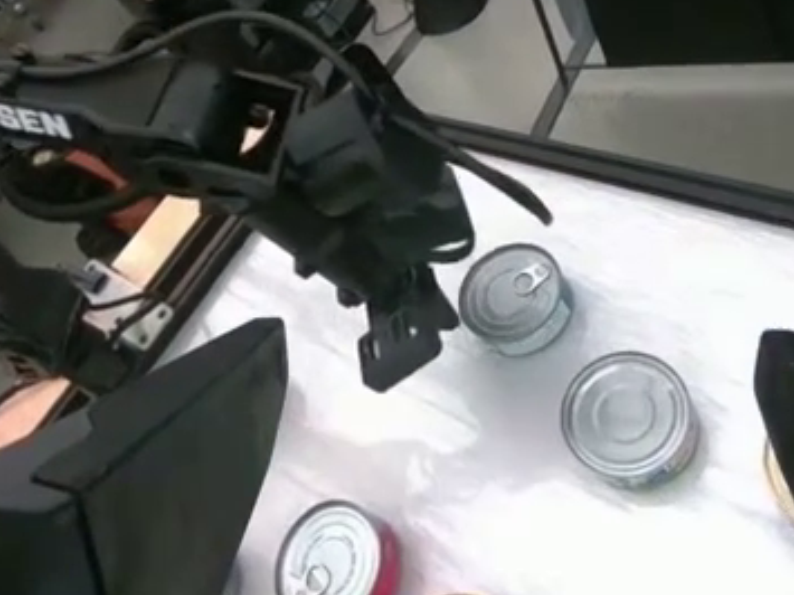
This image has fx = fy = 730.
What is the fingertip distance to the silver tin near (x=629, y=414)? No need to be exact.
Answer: About 39 centimeters.
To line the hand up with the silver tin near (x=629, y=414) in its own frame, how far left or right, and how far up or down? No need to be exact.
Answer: Right: 10 centimeters / down: 23 centimeters.
